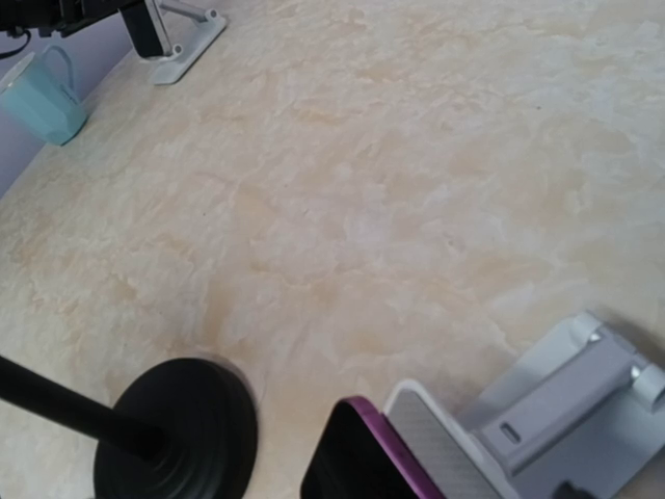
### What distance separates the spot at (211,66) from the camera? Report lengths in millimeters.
559 millimeters

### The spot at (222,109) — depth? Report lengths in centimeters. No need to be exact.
48 centimeters

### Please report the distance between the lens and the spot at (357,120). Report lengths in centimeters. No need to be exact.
37 centimeters

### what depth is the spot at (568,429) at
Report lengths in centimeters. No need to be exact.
17 centimeters

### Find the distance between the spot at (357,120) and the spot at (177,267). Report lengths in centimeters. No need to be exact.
17 centimeters

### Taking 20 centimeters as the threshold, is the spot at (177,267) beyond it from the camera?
yes

